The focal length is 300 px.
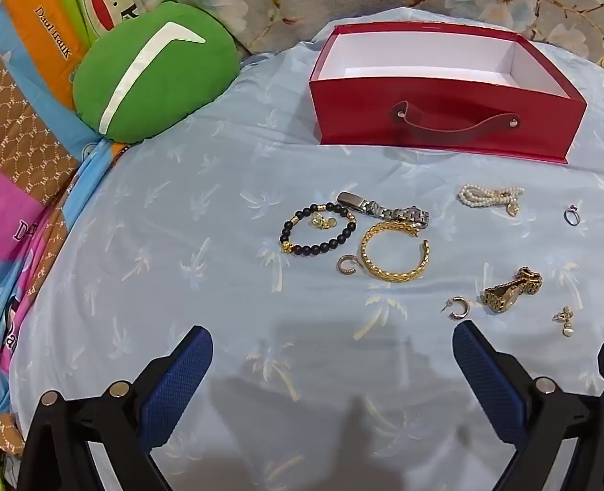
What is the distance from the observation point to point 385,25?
14.70 inches

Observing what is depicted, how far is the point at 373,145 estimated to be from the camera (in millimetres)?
323

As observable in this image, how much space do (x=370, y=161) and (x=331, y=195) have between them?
59 mm

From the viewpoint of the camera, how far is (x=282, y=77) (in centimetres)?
46.5

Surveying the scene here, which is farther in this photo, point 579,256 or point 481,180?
point 481,180

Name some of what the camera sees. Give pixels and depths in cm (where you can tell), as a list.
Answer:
- pearl bracelet [490, 196]
- drop earring [565, 318]: 16.0 cm
- black bead bracelet [318, 230]
- gold watch [512, 290]: 17.6 cm
- silver ring [572, 216]
- gold bangle [395, 251]

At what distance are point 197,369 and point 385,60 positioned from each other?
20.77 inches

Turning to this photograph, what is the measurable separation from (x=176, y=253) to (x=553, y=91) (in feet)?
1.703

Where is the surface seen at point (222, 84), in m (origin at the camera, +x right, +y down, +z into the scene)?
(-0.169, -0.325, 0.524)

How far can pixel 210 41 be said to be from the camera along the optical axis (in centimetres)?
47.9

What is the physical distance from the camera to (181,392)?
86mm

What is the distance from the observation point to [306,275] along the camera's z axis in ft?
0.810

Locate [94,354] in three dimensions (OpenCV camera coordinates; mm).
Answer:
(-229, 118, 247)

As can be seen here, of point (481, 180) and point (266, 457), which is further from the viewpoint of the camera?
point (481, 180)

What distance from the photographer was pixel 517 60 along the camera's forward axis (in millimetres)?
324

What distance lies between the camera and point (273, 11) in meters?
0.469

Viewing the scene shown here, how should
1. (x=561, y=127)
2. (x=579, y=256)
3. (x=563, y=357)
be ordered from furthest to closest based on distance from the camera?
1. (x=561, y=127)
2. (x=579, y=256)
3. (x=563, y=357)

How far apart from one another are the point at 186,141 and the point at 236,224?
0.242 m
